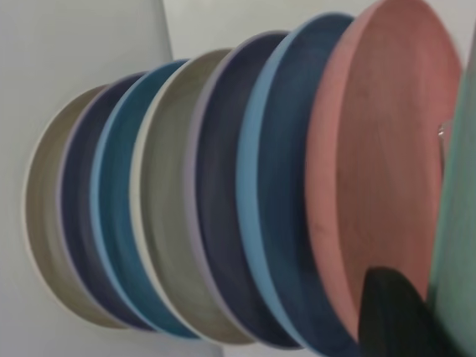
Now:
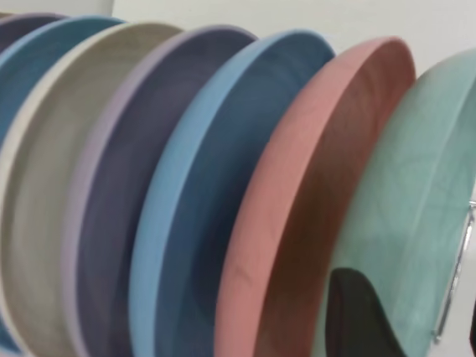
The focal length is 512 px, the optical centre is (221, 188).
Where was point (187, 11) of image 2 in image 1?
[236, 17]
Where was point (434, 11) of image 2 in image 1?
out of view
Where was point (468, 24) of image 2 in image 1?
out of view
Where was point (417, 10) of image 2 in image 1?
out of view
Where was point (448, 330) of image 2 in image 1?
out of view
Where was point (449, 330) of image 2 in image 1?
out of view
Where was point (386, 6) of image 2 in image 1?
out of view
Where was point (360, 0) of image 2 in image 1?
out of view
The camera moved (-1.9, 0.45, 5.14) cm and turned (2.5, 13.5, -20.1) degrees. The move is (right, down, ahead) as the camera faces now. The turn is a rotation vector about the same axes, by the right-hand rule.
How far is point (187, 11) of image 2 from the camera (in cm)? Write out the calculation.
Match in image 1: (236, 17)
Lens distortion: small
With the camera's turn undone = (236, 17) rotated by (-2.5, -13.5, 20.1) degrees = (171, 34)
Disparity in y = 34 - 11 = 23 px
Pixels from centre = 34 - 188 = -154 px
Depth = (focal length * move down - pixels from centre * move ahead) / disparity = (512 * 0.45 - (-154) * 5.14) / 23 = (230.4 - (-791.56)) / 23 = 1021.96 / 23 = 44.4 cm
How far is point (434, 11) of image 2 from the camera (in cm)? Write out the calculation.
Match in image 1: out of view, so can't triangulate
Estimated depth ~ 37.6 cm
